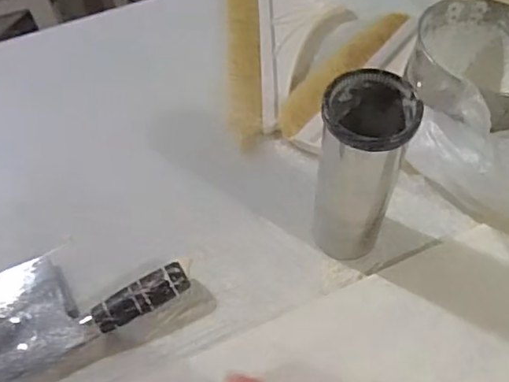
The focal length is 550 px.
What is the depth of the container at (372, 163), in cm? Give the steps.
Endpoints: (392, 72), (324, 253)
Real size ≈ 17.3 cm
Size in pixels = √((392 - 324)² + (253 - 72)²) = 193 px
Distance = focal length · real size / size in pixels = 550 · 17.3 / 193 = 49.3 cm
